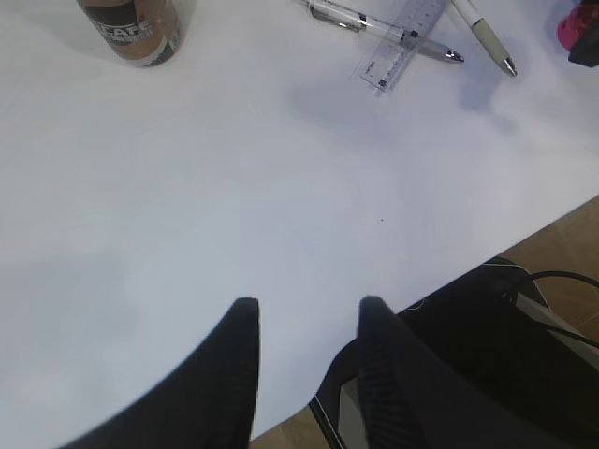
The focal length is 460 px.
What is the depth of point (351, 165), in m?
0.376
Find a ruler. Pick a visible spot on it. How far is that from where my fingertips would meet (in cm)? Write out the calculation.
Where the fingertips would meet: at (308, 330), depth ≈ 12.0 cm
Ruler: at (381, 69), depth ≈ 38.6 cm
Forward = object depth - fingertip depth = 38.6 - 12.0 = 26.6 cm
Right of the fingertips ≈ 6.6 cm
Down from the fingertips ≈ -14.8 cm
Straight-line distance = sqrt(forward^2 + right^2 + down^2) = sqrt(26.6^2 + 6.6^2 + (-14.8)^2) = 31.1 cm
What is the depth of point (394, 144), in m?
0.380
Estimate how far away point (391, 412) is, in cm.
8.4
